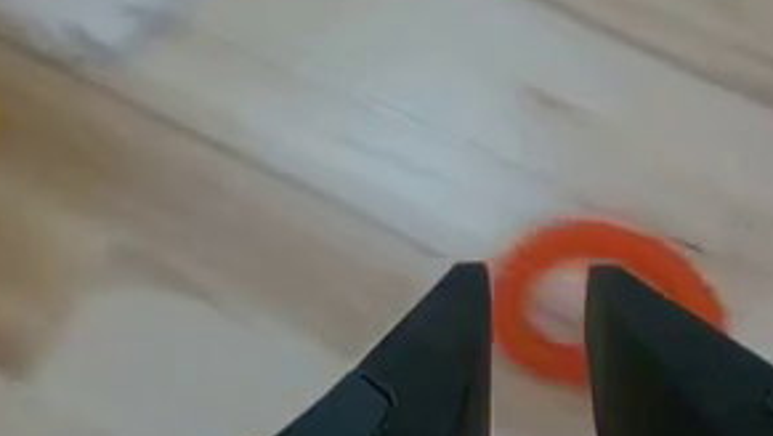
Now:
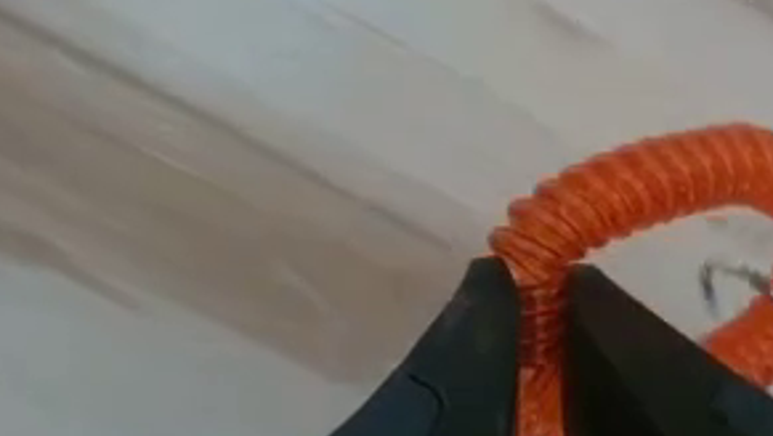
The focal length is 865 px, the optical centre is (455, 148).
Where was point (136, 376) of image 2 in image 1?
[242, 376]
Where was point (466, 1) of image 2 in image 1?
[483, 93]
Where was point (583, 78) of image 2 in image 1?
[576, 143]
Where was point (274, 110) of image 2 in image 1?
[346, 176]
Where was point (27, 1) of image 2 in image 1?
[184, 111]
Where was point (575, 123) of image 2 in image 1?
[572, 176]
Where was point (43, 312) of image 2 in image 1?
[179, 326]
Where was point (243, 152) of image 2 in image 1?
[323, 207]
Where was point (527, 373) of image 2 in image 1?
on the gripper
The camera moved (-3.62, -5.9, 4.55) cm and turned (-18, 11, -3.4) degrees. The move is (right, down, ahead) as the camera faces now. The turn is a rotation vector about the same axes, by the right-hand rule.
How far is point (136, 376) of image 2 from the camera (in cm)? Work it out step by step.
In image 1: (242, 376)
Lens distortion: small
With the camera's turn undone = (242, 376) rotated by (18, -11, 3.4) degrees = (58, 86)
Shift in y = 86 − 376 = -290 px
Pixels from centre = 86 − 148 = -62 px
Depth = (focal length × move down − pixels from centre × move ahead) ÷ shift = (865 × (-5.9) − (-62) × 4.55) ÷ (-290) = (-5103.5 − (-282.1)) ÷ (-290) = -4821.4 ÷ (-290) = 16.6 cm
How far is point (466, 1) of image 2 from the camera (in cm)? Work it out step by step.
In image 1: (483, 93)
Lens distortion: small
With the camera's turn undone = (483, 93) rotated by (18, -11, 3.4) degrees = (322, -202)
Shift in y = -202 − 1 = -203 px
Pixels from centre = -202 − 148 = -350 px
Depth = (focal length × move down − pixels from centre × move ahead) ÷ shift = (865 × (-5.9) − (-350) × 4.55) ÷ (-203) = (-5103.5 − (-1592.5)) ÷ (-203) = -3511 ÷ (-203) = 17.3 cm
